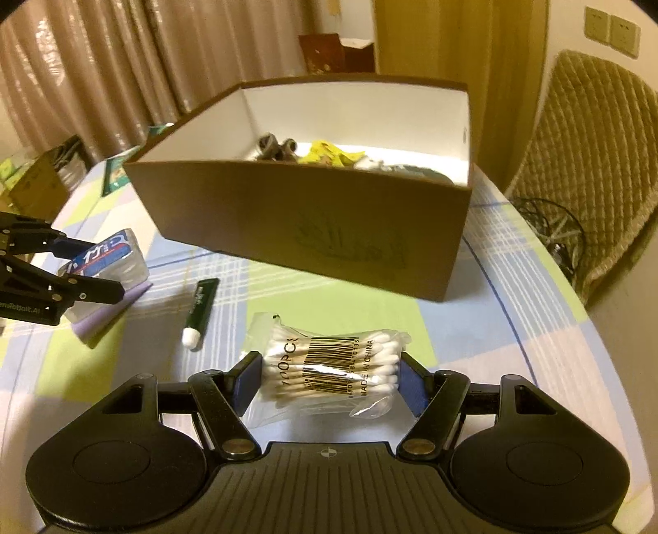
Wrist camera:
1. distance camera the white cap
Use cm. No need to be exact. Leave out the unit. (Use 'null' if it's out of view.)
24
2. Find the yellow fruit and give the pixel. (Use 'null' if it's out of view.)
null
